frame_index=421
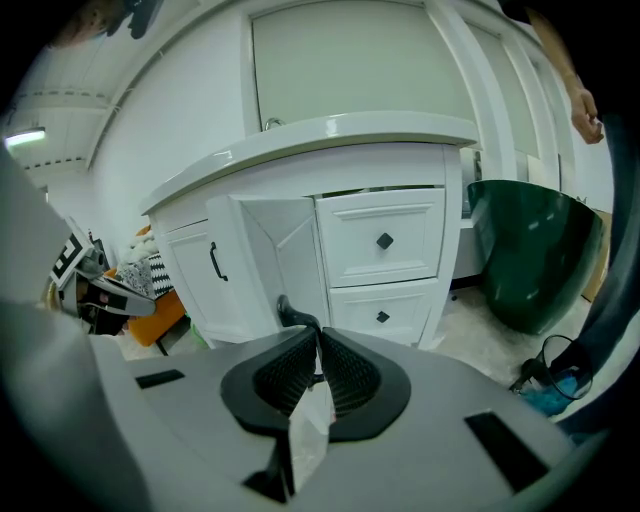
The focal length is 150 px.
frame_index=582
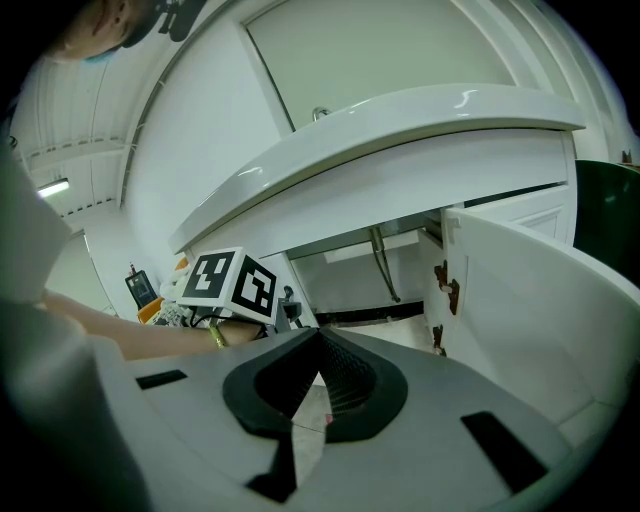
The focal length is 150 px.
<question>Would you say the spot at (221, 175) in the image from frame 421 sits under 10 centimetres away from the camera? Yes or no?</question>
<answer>No</answer>
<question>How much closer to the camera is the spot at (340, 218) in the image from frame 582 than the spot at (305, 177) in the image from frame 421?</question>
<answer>8.9 centimetres</answer>
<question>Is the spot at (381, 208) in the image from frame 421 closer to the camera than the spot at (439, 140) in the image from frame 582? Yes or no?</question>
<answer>No</answer>
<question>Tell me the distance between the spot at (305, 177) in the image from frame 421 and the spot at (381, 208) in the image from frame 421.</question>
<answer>About 17.6 centimetres</answer>
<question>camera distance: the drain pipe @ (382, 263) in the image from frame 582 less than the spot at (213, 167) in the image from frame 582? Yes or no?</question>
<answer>Yes</answer>
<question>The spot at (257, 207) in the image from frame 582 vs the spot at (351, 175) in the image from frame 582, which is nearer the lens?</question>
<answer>The spot at (351, 175) in the image from frame 582</answer>
